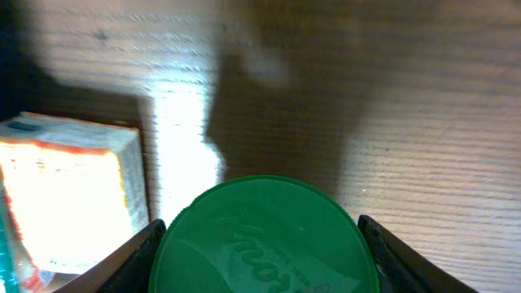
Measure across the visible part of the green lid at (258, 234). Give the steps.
Actual span ≈ 5.6 cm
Endpoints: (165, 234), (361, 234)
Apparent span = 361 - 165 = 196 px
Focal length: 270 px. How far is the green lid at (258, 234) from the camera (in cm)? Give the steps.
Depth = focal length · actual span / apparent span = 270 · 5.6 / 196 = 7.7 cm
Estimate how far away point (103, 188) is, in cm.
10.1
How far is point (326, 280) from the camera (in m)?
0.07
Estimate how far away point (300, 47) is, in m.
0.10
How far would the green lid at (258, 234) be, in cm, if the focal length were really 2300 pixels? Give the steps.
Depth = focal length · actual span / apparent span = 2300 · 5.6 / 196 = 65.7 cm
